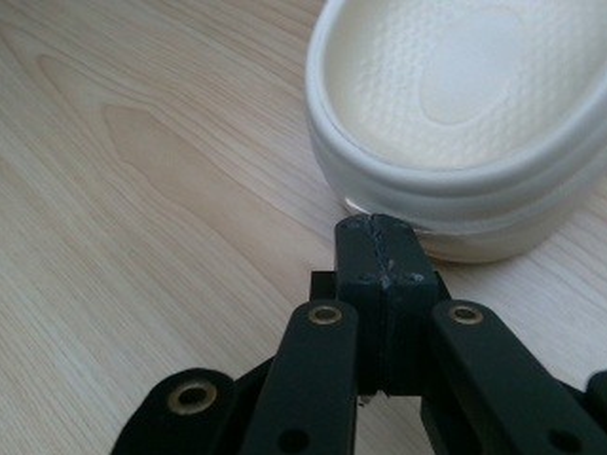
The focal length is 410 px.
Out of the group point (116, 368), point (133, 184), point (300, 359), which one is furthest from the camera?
point (133, 184)

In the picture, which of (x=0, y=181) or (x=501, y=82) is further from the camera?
(x=0, y=181)

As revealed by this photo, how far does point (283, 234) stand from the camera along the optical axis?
14.8 centimetres

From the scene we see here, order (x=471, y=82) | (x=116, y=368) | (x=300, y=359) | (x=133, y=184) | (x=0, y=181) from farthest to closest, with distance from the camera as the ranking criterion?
(x=0, y=181)
(x=133, y=184)
(x=116, y=368)
(x=471, y=82)
(x=300, y=359)

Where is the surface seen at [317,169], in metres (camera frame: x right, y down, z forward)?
(0.006, -0.021, 0.152)

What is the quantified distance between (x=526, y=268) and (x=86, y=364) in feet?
0.502

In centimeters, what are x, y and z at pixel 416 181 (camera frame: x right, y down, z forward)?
(2.5, -1.0, 8.9)

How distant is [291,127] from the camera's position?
0.531ft

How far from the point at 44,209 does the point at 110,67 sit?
73 millimetres

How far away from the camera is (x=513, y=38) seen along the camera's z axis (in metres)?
0.111

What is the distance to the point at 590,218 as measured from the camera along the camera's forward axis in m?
0.120

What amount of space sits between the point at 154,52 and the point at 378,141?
141 mm

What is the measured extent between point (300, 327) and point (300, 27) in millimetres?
150

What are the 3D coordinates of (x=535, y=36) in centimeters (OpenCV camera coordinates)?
(6.5, -5.4, 11.0)

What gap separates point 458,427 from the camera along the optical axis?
6.4 cm

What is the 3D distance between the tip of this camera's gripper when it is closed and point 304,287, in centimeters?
3.5

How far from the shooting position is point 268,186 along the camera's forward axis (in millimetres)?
156

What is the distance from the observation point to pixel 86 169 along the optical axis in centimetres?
18.4

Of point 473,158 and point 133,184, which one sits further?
point 133,184

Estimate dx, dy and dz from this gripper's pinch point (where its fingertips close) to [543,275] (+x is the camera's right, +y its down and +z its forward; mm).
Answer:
(54, 8, 7)

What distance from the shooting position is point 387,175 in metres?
0.092

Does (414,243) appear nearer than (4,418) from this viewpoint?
Yes

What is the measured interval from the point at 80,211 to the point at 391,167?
141 millimetres

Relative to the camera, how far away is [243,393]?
0.203 ft

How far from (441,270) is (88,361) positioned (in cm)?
12.7

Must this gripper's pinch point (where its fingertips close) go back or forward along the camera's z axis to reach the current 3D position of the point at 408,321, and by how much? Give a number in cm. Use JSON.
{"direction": "back", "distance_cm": 3.6}

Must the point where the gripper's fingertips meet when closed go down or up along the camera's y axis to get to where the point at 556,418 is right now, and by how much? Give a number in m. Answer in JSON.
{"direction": "down", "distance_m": 0.017}
